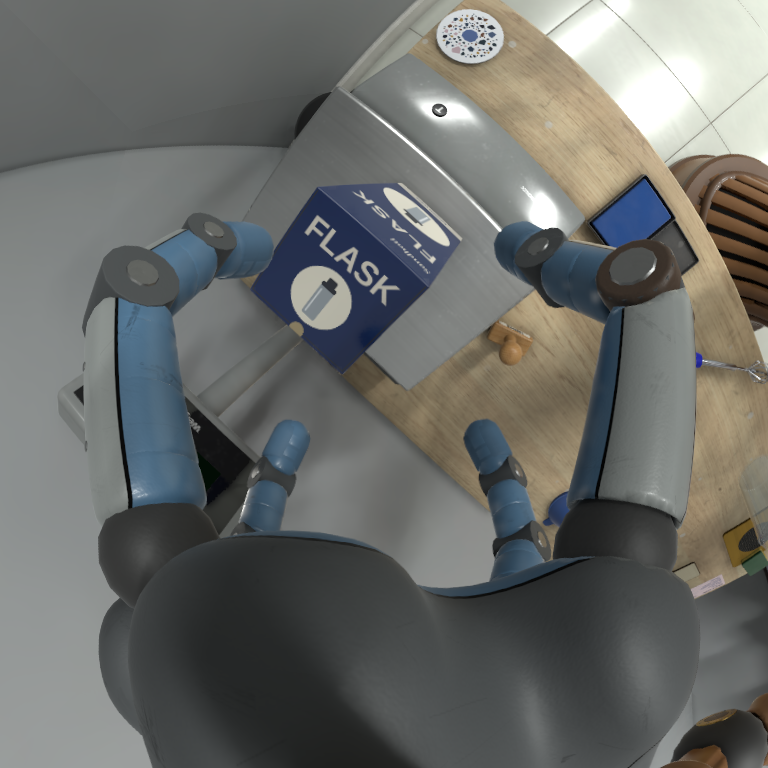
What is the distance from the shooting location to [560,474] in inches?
24.04

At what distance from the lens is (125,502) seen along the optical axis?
0.047 meters

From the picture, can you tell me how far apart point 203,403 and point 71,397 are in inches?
4.56

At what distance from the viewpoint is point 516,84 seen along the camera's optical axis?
1.113ft

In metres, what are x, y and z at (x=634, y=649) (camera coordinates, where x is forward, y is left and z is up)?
(0.029, -0.030, -0.032)

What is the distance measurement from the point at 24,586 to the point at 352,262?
39.1 cm

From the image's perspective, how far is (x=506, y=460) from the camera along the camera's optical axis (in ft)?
0.602

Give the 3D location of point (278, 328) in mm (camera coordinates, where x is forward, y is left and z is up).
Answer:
(610, 178, 94)

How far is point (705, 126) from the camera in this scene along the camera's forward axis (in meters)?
0.740

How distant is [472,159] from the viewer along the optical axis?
0.351m

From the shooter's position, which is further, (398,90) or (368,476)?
(368,476)

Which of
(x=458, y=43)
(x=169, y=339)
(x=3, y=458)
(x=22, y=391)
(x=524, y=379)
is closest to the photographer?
(x=169, y=339)

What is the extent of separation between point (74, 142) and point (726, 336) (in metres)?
1.179

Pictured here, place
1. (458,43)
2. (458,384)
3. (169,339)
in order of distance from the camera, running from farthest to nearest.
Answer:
(458,384), (458,43), (169,339)

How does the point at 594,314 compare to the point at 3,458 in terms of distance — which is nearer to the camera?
the point at 594,314

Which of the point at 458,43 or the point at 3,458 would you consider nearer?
the point at 3,458

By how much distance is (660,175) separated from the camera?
335 millimetres

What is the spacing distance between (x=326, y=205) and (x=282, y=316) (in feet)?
0.274

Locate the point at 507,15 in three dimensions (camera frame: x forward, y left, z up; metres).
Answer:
(0.287, -0.156, 0.465)

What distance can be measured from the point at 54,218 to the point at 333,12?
2.828 feet

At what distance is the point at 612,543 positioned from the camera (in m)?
0.046

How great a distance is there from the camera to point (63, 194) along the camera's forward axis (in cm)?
40.9

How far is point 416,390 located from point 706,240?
51.3cm
